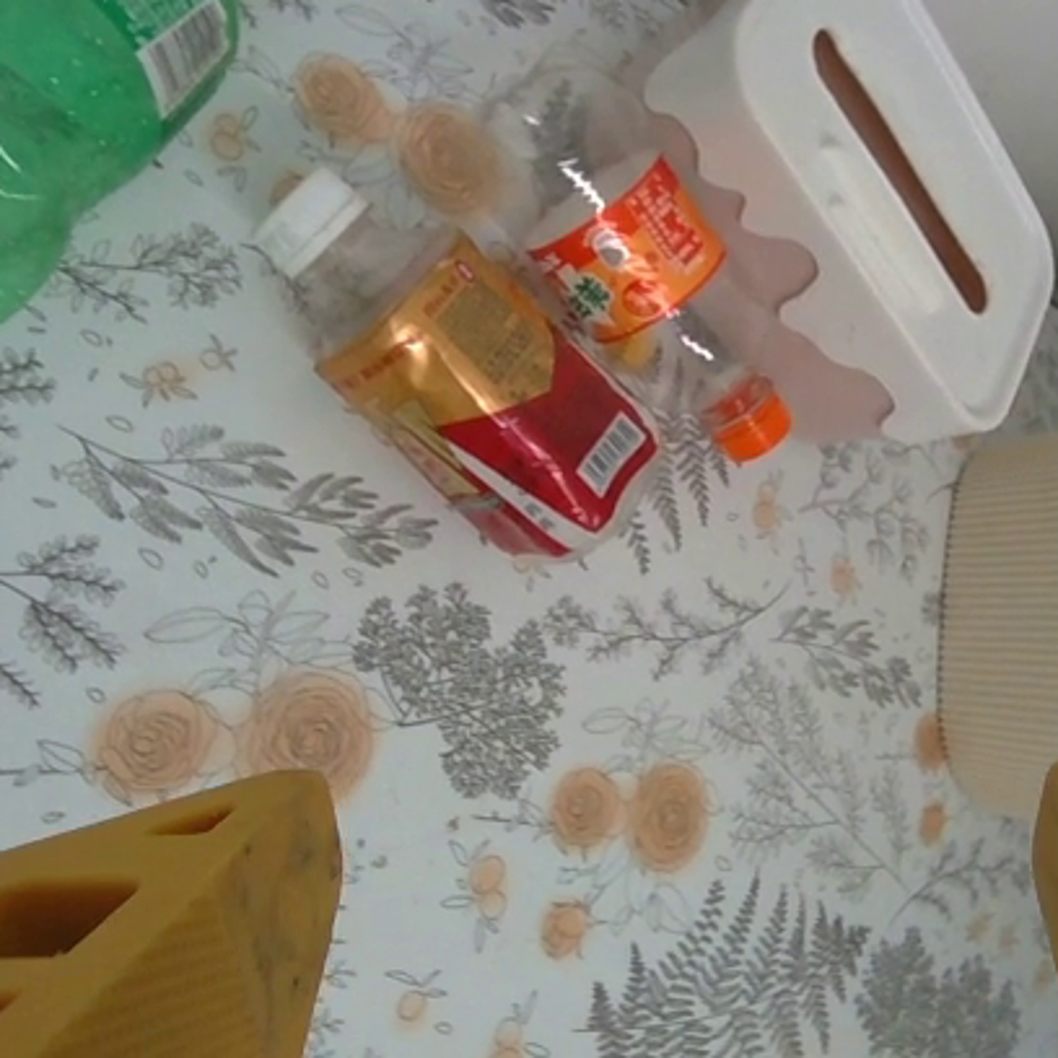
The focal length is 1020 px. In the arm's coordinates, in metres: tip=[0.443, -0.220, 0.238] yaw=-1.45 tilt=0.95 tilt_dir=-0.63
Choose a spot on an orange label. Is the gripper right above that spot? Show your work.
Orange label: pixel (652, 294)
Where the gripper would land: (73, 713)
Gap right in the picture ≈ 0.147 m
Gap up in the picture ≈ 0.129 m
Picture right, in the arm's axes = (cos(yaw), sin(yaw)) = (cos(-1.45), sin(-1.45)) = (0.121, -0.993)
Picture up, in the arm's axes = (-sin(yaw), cos(yaw)) = (0.993, 0.121)
Move = gap right · picture right + gap up · picture up = 0.147 · (0.121, -0.993) + 0.129 · (0.993, 0.121) = (0.146, -0.130) m
New position = tip + move = (0.443, -0.220) + (0.146, -0.130) = (0.589, -0.350) m
Length of the move = √(0.146² + (-0.130)²) = 0.195 m
Lined up (within 0.02 m)? 0.195 ≥ 0.02, so no
